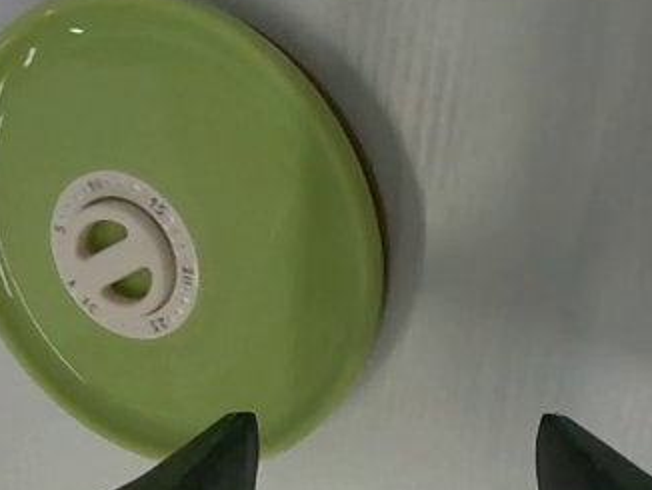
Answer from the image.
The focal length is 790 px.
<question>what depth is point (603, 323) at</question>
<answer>16.1 cm.</answer>
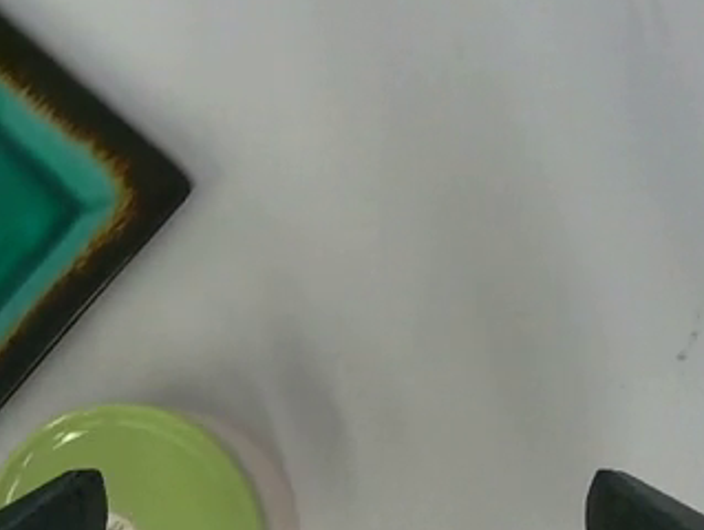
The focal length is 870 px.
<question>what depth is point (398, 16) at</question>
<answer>41.5 cm.</answer>
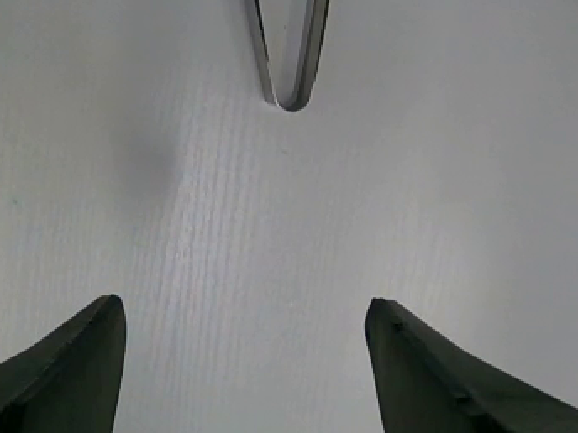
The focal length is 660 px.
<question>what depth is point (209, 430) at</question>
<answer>29.9 cm.</answer>
